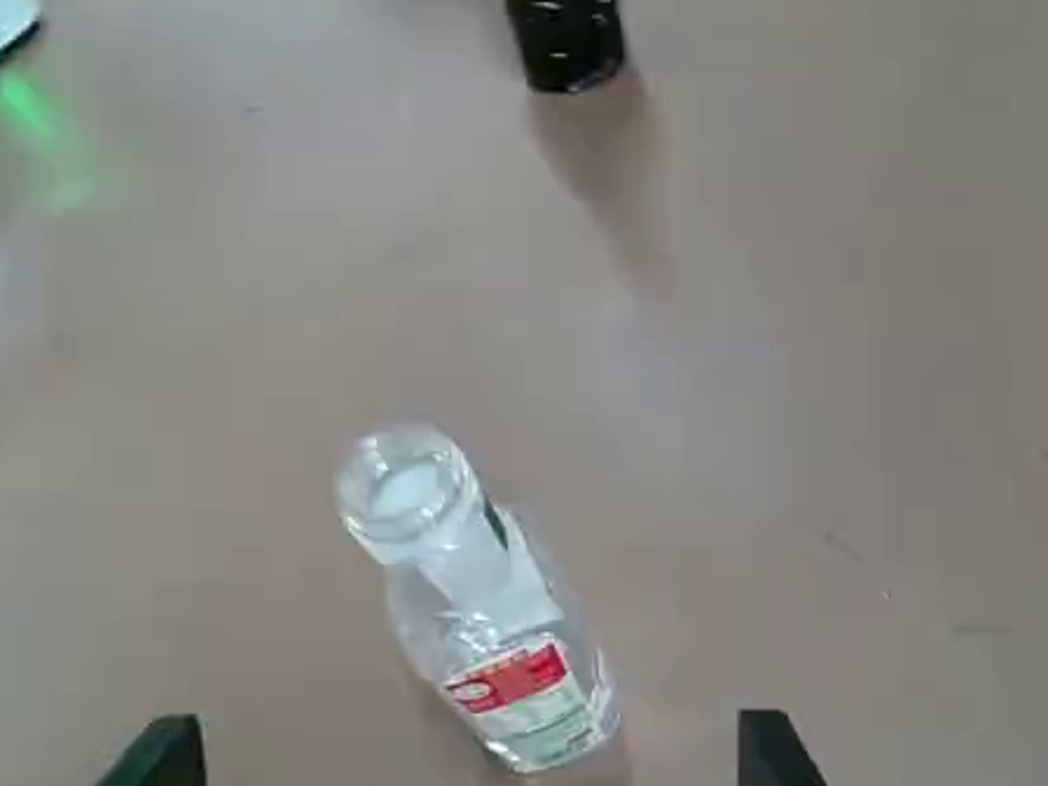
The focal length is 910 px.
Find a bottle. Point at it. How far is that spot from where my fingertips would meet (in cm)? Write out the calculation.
Where the fingertips would meet: pixel (479, 716), depth ≈ 15.6 cm
Bottle: pixel (487, 623), depth ≈ 29.3 cm
Forward = object depth − fingertip depth = 29.3 − 15.6 = 13.7 cm
Right of the fingertips ≈ -0.5 cm
Down from the fingertips ≈ 1.8 cm
Distance = √(forward² + right² + down²) = √(13.7² + (-0.5)² + 1.8²) = 13.8 cm
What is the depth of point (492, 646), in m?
0.302
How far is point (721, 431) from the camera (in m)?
0.487
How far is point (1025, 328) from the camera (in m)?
0.478
